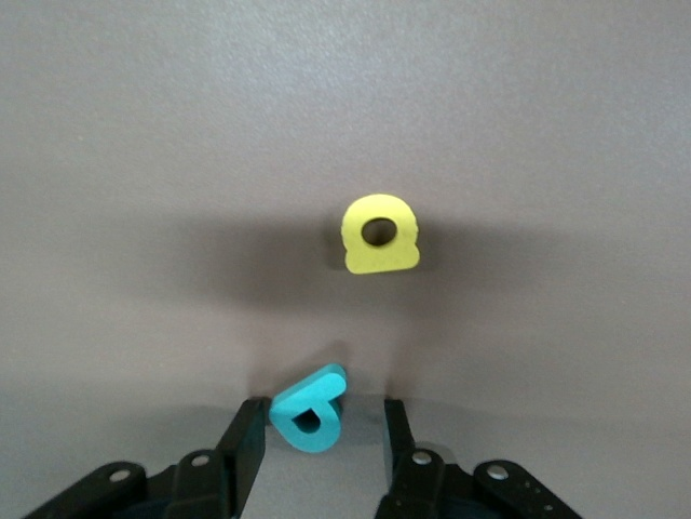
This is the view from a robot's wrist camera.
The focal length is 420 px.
(1) Tell me the distance from the viewpoint to the spot at pixel (497, 347). Give it in cm.
Solution: Approximately 15.0 centimetres
(2) Please tell me the depth of the spot at pixel (572, 443) as seen from the camera. Give it in cm.
Solution: Approximately 16.0 centimetres
(3) Estimate the distance between the camera and the spot at pixel (93, 453). Give it in cm.
Solution: Approximately 16.1 centimetres
(4) how about the spot at pixel (175, 354), is it farther than 8 centimetres from the camera
Reply YES or NO.
Solution: YES
